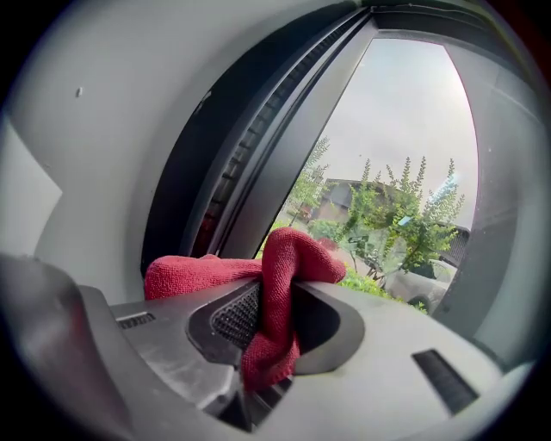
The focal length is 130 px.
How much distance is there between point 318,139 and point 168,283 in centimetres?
21.0

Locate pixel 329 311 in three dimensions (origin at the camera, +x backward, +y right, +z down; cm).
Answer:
(-5.7, 2.7, 5.0)

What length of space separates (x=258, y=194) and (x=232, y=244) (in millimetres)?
59

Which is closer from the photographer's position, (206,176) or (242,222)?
(206,176)

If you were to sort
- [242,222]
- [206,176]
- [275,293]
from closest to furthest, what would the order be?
[275,293] < [206,176] < [242,222]

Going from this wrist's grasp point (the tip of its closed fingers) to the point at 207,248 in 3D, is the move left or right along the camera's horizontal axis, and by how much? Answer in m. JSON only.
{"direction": "left", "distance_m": 0.057}

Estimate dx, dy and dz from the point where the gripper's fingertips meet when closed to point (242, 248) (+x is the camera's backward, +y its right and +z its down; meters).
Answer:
(-0.038, -0.034, -0.017)

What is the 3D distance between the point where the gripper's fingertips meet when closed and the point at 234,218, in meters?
0.06

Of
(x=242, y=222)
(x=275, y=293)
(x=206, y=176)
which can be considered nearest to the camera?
(x=275, y=293)

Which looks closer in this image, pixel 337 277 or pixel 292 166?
pixel 337 277

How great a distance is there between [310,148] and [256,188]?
3.49 inches

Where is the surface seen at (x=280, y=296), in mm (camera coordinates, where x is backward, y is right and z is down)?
(-84, 2, 57)

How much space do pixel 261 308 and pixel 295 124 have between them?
6.72 inches

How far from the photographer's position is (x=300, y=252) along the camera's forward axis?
0.322 ft

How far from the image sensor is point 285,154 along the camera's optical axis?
12.7cm

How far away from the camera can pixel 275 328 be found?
7.7cm

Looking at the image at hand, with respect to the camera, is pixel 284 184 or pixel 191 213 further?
pixel 284 184

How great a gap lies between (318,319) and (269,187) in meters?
0.12

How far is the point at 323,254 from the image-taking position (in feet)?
0.32

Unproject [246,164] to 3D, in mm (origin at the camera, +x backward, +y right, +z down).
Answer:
(-101, -26, -43)

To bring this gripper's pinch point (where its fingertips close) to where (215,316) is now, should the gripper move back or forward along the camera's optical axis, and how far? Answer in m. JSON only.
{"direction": "back", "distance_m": 0.058}

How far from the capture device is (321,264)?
9.6 cm

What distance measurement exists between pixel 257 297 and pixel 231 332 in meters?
0.03

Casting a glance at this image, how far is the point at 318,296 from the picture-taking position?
0.07 meters

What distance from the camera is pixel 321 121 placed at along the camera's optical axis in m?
0.14

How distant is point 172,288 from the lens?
0.07 meters

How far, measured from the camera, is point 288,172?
5.63 inches
